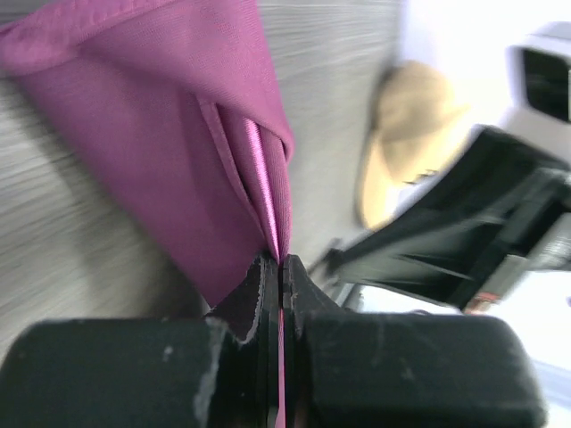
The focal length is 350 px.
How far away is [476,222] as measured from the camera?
0.616 feet

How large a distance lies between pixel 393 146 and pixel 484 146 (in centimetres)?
28.4

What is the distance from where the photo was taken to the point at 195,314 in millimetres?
218

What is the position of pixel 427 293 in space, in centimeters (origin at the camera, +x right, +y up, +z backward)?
(8.7, -4.8, -21.6)

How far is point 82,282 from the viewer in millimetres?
144

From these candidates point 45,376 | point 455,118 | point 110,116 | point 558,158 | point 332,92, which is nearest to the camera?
point 45,376

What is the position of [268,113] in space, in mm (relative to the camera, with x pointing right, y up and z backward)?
(-7, 40, -137)

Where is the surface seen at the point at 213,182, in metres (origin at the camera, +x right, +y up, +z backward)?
(-0.031, 0.014, -0.151)

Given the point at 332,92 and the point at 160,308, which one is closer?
the point at 160,308

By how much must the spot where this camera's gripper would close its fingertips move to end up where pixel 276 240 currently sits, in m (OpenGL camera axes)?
(-0.001, 0.009, 0.009)

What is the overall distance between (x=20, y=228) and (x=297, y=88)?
21.7cm

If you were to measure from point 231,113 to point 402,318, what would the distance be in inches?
4.64

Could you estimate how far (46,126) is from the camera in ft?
0.397

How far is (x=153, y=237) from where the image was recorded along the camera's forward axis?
0.174 metres

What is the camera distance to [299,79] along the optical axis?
0.279 meters

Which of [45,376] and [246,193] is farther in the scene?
[246,193]

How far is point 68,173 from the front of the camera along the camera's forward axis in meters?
0.131

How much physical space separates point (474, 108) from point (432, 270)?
18.55 inches

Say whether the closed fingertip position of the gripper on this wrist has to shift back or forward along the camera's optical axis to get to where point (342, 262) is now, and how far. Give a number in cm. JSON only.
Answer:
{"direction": "forward", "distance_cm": 5.1}

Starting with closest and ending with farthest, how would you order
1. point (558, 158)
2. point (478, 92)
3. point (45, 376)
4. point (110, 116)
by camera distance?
point (45, 376) → point (110, 116) → point (558, 158) → point (478, 92)

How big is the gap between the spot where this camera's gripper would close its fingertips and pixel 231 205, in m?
0.031

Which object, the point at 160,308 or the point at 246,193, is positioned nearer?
the point at 246,193

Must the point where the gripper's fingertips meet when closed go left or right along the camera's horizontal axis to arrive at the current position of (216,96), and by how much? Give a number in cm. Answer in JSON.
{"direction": "left", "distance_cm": 2.3}

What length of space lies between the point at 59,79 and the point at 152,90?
30 mm

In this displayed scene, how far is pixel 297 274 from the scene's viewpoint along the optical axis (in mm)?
115

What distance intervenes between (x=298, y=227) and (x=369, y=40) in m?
0.254

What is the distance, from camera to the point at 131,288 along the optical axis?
0.168m
